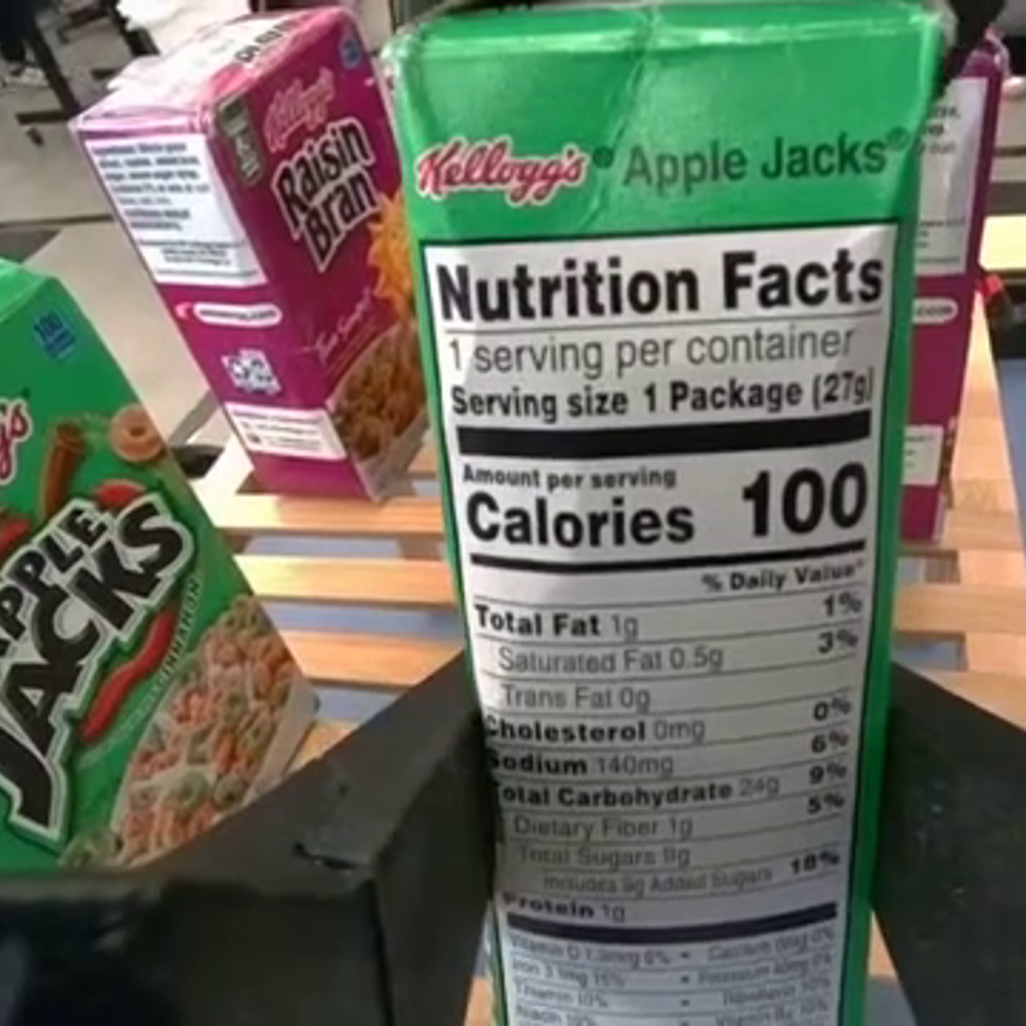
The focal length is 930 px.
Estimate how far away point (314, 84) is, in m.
0.236
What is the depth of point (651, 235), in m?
0.063
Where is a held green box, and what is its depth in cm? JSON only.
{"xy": [665, 428], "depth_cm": 6.8}
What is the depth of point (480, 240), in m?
0.062
